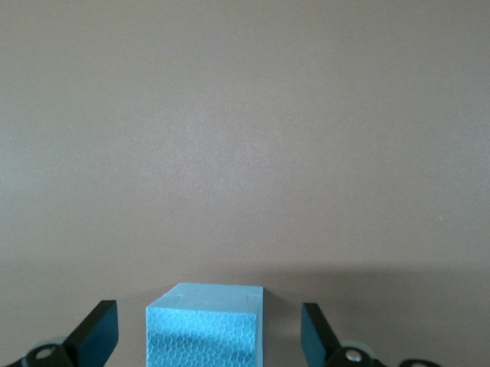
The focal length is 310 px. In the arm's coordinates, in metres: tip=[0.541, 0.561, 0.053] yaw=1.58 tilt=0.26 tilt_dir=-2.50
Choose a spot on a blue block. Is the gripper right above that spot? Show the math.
Blue block: pixel (205, 339)
Where the gripper would land: (212, 309)
Gap right in the picture ~ -0.003 m
Gap up in the picture ~ -0.015 m
Picture right, in the arm's axes = (cos(yaw), sin(yaw)) = (cos(1.58), sin(1.58)) = (-0.009, 1.000)
Picture up, in the arm's axes = (-sin(yaw), cos(yaw)) = (-1.000, -0.009)
Move = gap right * picture right + gap up * picture up = -0.003 * (-0.009, 1.000) + (-0.015) * (-1.000, -0.009) = (0.015, -0.003) m
Goal = tip + move = (0.541, 0.561) + (0.015, -0.003) = (0.556, 0.558) m
Distance to move = sqrt(0.015**2 + (-0.003)**2) = 0.015 m
Lined up (within 0.02 m)? 0.015 < 0.02, so yes
